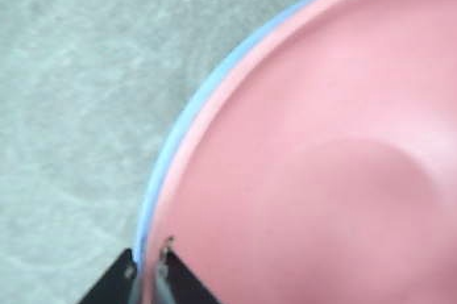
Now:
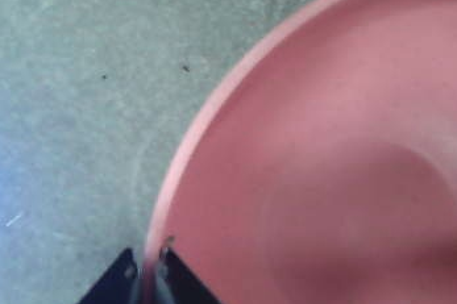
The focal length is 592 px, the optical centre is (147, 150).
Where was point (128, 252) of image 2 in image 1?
on the gripper
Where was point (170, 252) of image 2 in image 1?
on the gripper
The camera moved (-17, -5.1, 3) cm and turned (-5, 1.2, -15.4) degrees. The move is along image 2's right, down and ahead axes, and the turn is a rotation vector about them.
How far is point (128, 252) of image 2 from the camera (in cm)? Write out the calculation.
Match in image 1: it moves with the camera, so can't triangulate
Depth ~ 13.2 cm
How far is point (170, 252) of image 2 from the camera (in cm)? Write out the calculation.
Match in image 1: it moves with the camera, so can't triangulate
Depth ~ 12.8 cm
